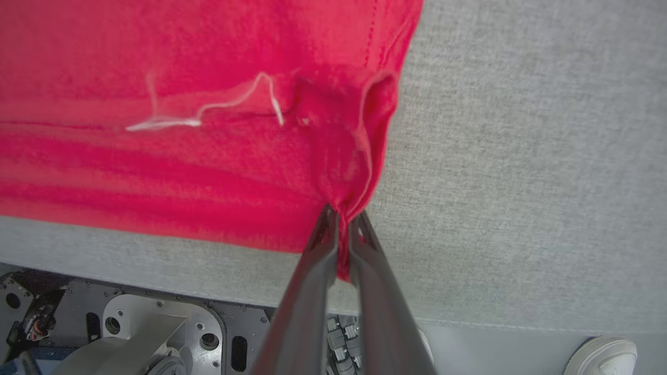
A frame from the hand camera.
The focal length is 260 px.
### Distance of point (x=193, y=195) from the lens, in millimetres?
106

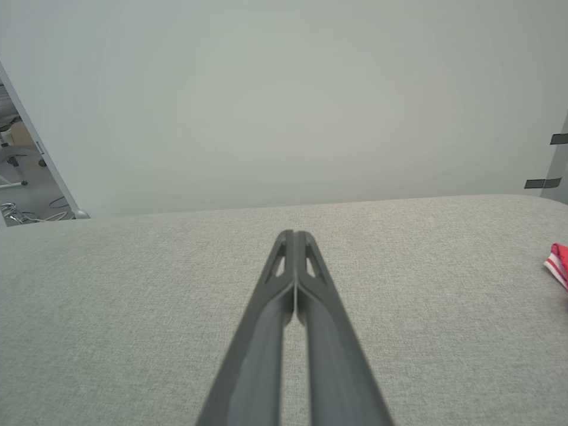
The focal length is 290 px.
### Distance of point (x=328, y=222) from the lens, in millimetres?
408

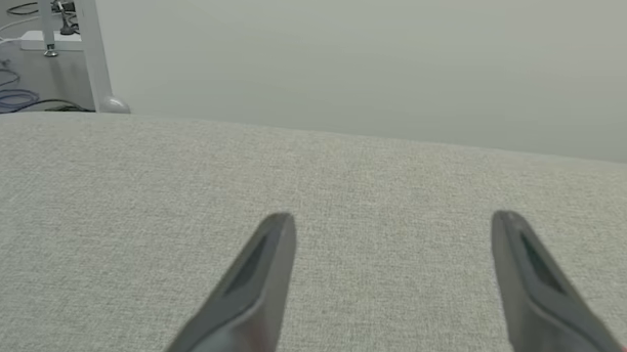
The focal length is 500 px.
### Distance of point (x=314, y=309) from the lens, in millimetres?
258

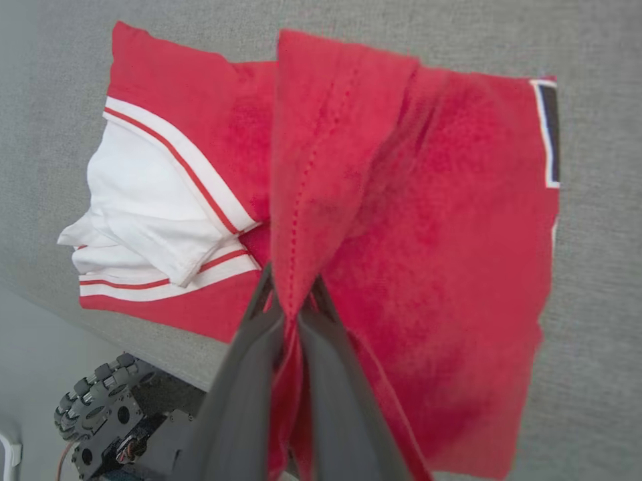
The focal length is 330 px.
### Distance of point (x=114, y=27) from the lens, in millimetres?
237

